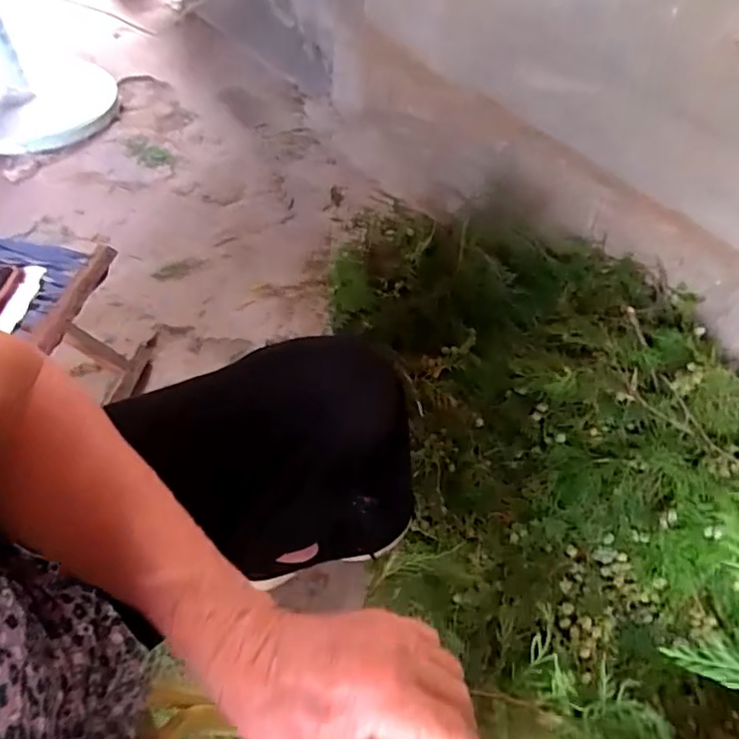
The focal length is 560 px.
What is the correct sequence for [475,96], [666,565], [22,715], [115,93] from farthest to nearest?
[115,93] → [475,96] → [666,565] → [22,715]

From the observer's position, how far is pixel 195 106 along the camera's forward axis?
134.5cm

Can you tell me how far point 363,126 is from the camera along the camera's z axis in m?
1.174

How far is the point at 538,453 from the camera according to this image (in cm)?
72.9

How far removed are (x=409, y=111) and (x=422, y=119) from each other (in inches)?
1.18

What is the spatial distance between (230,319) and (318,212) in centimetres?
31.0

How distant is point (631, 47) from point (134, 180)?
957mm

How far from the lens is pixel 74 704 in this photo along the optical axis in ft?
1.103

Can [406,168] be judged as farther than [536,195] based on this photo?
Yes

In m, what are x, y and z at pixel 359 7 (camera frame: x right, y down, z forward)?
(-0.017, -0.663, 1.011)

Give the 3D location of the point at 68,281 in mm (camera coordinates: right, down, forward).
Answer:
(-370, -110, 710)

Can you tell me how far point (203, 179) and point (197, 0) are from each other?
64.9cm

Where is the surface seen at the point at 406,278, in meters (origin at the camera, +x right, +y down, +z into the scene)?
(0.067, -0.161, 0.983)

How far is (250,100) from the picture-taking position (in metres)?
1.463

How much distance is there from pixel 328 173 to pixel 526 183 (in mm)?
431

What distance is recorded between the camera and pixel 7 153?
117.9 centimetres

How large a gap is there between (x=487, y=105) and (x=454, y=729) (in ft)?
3.244

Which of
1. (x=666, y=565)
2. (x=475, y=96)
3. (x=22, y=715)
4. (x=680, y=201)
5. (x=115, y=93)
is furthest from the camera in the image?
(x=115, y=93)

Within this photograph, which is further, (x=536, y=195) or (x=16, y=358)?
(x=536, y=195)

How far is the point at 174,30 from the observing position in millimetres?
1607

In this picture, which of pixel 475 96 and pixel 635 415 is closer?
pixel 635 415

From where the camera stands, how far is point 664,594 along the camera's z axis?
67.1cm

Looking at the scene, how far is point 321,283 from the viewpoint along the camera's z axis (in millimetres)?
1032
